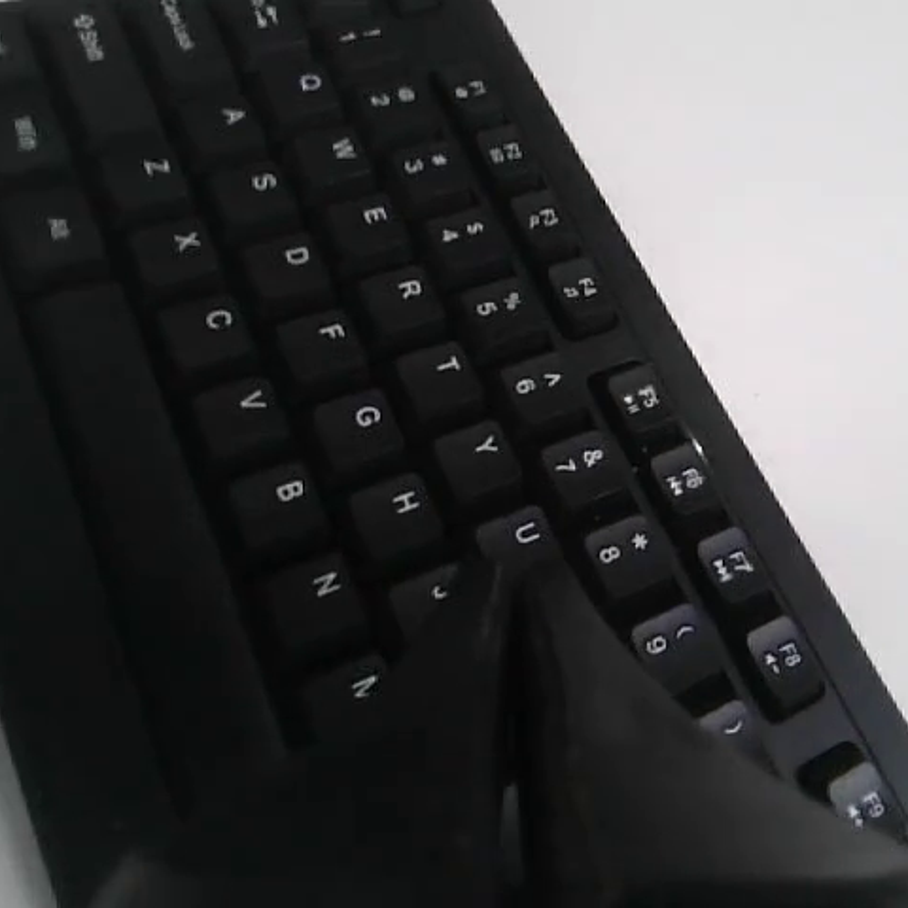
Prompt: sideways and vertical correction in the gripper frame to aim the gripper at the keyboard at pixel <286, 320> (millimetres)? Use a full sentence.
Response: The alignment correction needed for the keyboard at pixel <286, 320> in the gripper frame is 44 millimetres left and 26 millimetres up.

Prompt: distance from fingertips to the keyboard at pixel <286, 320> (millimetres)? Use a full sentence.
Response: The straight-line distance between the gripper tips and the keyboard at pixel <286, 320> is 97 millimetres.

